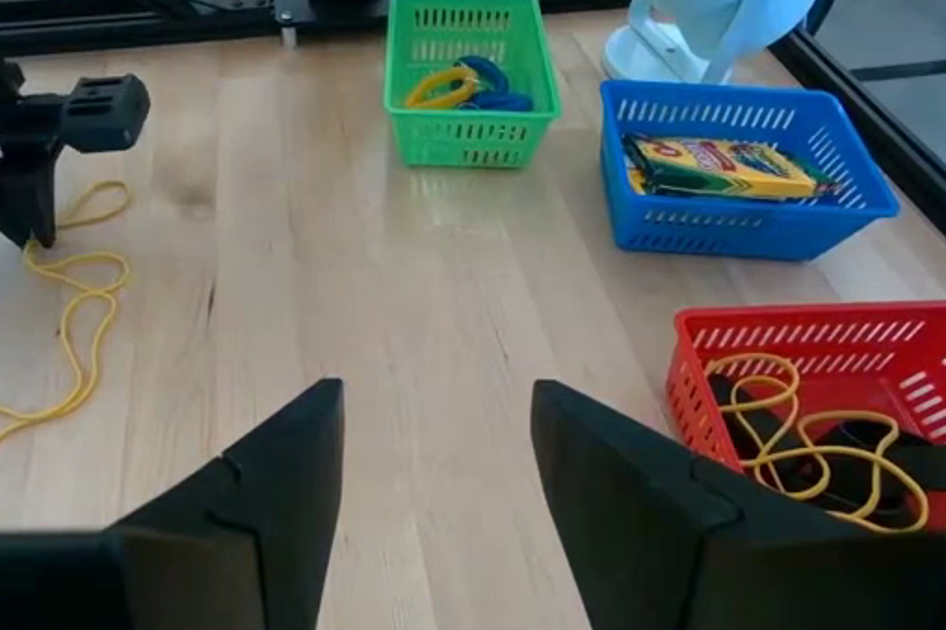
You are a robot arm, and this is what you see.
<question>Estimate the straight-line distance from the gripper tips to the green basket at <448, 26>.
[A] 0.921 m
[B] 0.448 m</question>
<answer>B</answer>
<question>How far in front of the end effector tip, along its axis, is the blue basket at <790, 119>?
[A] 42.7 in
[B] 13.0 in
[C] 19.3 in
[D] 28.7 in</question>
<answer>B</answer>
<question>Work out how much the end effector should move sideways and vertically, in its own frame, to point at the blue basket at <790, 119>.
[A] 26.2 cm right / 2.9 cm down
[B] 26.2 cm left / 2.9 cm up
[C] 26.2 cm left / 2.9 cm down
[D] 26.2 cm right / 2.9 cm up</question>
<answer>D</answer>
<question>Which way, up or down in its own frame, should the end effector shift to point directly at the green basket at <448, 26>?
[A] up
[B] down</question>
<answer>A</answer>
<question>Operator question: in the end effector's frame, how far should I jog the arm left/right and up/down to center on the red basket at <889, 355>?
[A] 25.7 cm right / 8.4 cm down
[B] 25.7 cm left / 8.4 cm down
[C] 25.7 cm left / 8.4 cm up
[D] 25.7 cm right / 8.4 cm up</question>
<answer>A</answer>
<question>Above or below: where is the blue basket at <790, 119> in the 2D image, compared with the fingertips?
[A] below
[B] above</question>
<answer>B</answer>
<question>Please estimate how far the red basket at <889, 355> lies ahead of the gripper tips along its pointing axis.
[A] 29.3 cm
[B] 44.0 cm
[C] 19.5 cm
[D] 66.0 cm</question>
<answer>C</answer>
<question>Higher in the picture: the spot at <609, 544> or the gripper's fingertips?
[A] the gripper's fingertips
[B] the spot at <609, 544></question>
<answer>A</answer>
